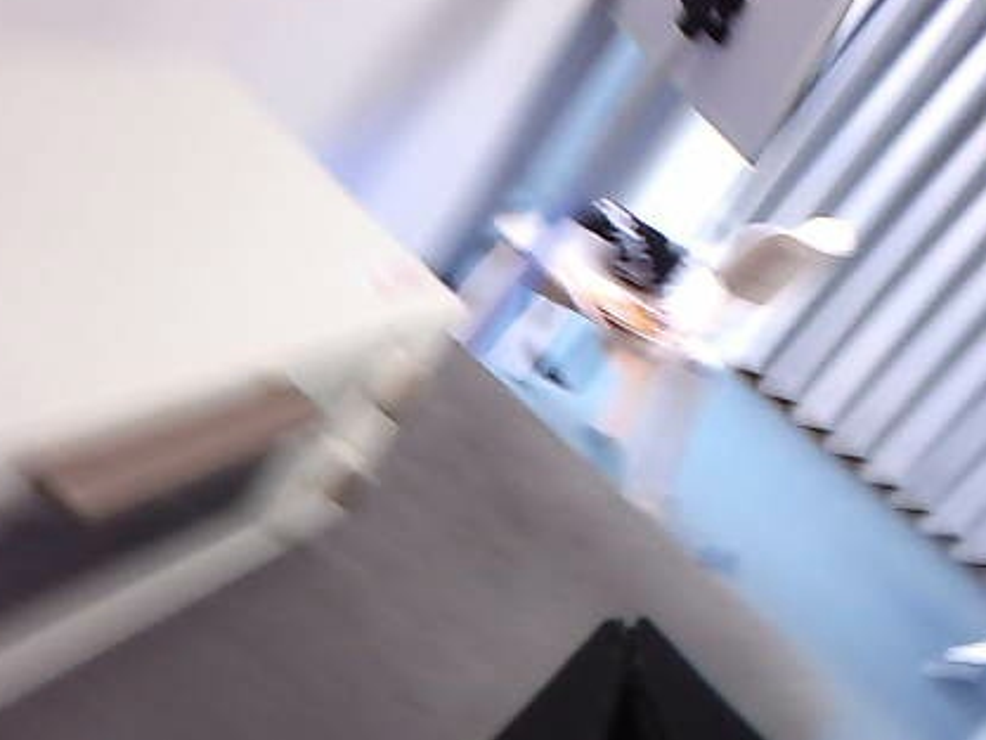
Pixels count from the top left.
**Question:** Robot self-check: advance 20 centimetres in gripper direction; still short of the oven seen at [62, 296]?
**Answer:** yes

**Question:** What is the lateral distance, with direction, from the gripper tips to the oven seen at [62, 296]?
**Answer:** Something like 21.6 centimetres to the left.

